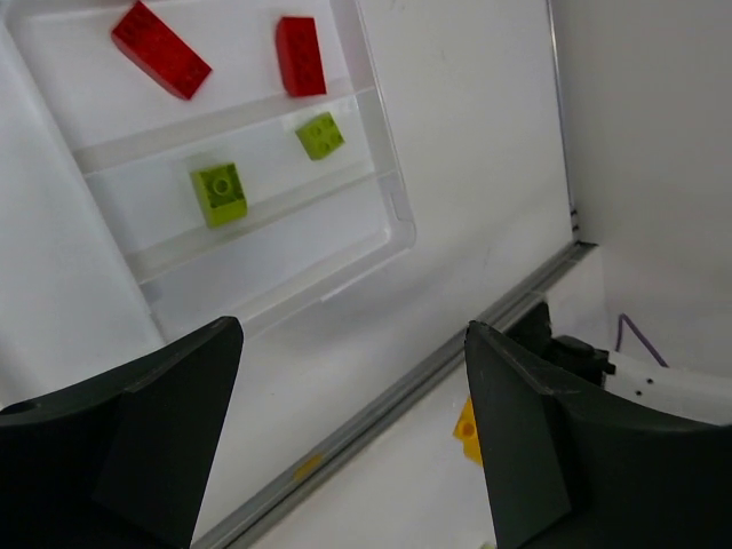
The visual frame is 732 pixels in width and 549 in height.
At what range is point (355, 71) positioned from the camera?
1.435 feet

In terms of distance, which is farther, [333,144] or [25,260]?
[333,144]

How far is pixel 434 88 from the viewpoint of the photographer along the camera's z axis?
1.698 ft

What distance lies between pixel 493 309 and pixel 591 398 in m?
0.589

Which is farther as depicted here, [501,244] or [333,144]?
[501,244]

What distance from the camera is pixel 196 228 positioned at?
1.213 ft

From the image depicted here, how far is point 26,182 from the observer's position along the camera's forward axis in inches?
11.71

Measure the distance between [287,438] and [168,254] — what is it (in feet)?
0.734

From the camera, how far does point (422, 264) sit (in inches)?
21.50

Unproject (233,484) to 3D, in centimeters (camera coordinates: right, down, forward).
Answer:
(-12.7, 19.8, 42.9)

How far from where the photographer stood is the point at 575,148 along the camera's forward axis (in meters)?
0.753

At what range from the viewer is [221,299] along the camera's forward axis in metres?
0.392

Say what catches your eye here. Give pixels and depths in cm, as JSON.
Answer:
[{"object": "metal rail", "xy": [378, 406], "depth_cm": 53.4}]

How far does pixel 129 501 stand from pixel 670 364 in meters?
0.944

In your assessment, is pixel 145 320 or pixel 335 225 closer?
pixel 145 320

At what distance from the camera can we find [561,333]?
76.7 centimetres

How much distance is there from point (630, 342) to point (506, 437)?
2.903 ft

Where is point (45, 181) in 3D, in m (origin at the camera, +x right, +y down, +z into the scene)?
(-0.219, -0.067, 0.303)
